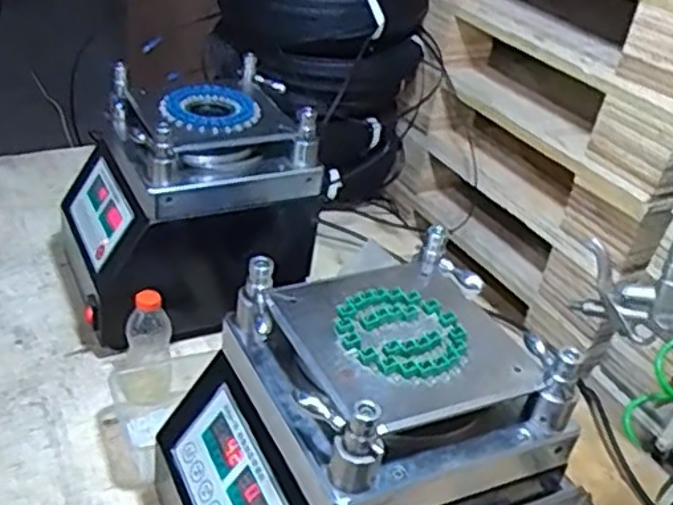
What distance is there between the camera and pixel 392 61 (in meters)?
1.246

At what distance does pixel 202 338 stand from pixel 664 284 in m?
0.568

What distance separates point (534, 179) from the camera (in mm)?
1277

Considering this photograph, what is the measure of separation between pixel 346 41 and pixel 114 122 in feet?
1.291

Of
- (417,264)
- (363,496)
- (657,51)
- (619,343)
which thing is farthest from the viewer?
(619,343)

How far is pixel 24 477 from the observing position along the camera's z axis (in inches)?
30.45

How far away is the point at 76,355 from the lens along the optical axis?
3.050ft

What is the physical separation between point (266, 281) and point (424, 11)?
2.453ft

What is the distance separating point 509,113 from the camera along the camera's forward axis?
1268 millimetres

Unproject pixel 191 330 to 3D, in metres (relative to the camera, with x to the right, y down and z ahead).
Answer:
(-0.188, 0.102, 0.984)

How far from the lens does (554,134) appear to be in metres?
1.175

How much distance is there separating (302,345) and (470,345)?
0.133 m

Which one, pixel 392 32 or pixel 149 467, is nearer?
pixel 149 467

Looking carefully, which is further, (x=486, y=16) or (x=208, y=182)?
(x=486, y=16)

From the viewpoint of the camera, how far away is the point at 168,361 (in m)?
0.863

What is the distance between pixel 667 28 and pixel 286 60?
505 millimetres

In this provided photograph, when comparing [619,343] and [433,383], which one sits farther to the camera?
[619,343]

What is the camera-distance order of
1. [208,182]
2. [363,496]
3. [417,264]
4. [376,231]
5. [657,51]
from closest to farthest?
[363,496], [417,264], [208,182], [657,51], [376,231]

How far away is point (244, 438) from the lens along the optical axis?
0.638 metres

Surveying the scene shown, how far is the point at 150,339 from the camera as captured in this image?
849 mm

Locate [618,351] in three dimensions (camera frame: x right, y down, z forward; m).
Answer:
(0.391, 0.140, 1.117)

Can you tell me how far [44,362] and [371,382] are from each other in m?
0.520

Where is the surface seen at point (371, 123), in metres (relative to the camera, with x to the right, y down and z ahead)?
(0.055, -0.207, 1.262)
